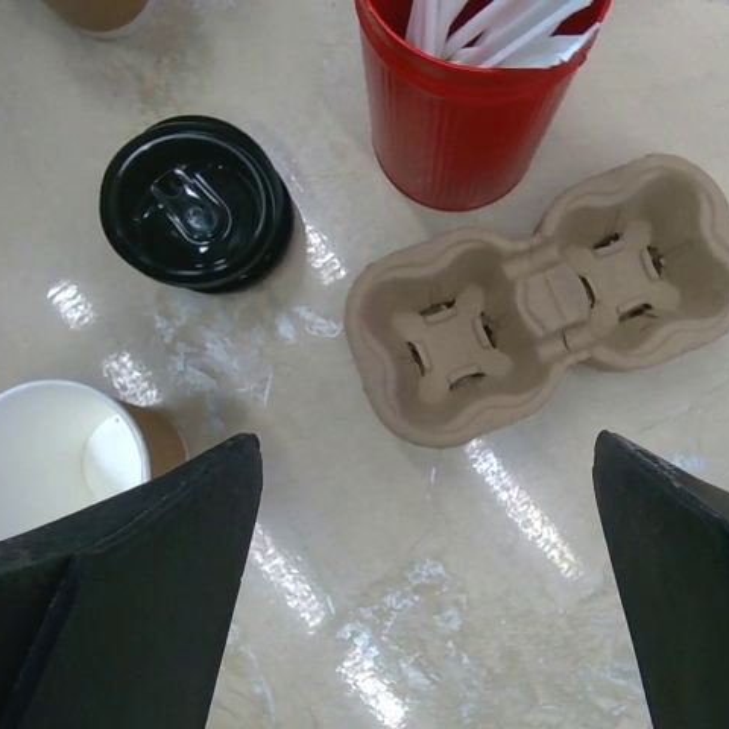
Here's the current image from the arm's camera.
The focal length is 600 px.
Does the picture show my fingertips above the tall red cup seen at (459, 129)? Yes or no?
no
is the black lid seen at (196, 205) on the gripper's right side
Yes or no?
no
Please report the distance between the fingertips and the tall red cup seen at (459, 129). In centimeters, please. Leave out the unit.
18.2
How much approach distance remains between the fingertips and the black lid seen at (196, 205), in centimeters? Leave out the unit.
20.1
